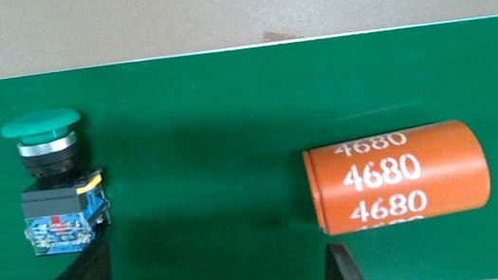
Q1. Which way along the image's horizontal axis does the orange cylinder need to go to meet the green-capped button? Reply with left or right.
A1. Left.

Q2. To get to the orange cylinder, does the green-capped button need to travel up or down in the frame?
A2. Down.

